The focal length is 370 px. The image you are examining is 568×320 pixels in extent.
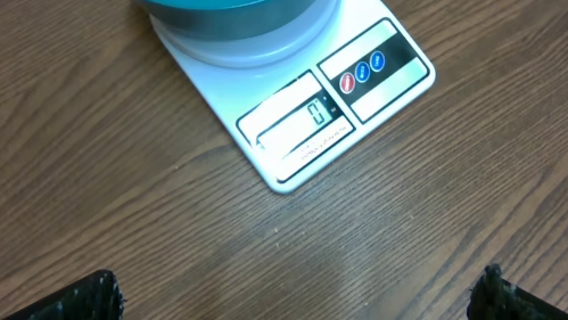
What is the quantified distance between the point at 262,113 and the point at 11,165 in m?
0.194

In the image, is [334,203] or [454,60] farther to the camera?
[454,60]

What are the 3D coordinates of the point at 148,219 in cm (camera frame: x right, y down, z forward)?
(-9.7, 4.3, 27.0)

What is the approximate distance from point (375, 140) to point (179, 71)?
0.162m

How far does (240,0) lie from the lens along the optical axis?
26.3cm

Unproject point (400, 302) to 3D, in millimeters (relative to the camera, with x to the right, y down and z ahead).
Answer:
(80, 97, 248)

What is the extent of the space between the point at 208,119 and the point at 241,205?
0.235 ft

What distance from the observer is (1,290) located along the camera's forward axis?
0.866ft

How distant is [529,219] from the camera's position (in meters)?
0.256

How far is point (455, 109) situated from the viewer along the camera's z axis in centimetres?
27.8

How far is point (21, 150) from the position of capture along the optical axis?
28.8cm

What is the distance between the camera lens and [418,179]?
10.51 inches

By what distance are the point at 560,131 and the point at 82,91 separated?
371 mm

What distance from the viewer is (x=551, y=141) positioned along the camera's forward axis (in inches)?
10.57

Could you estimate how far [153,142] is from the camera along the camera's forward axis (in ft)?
0.931

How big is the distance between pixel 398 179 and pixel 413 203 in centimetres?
2.0

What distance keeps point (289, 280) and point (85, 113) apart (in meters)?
0.201

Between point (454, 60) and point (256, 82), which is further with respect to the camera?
point (454, 60)

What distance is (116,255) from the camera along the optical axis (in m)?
0.266

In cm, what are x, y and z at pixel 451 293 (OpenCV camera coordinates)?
(11.5, 9.2, 24.8)

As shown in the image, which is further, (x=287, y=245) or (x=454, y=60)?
(x=454, y=60)
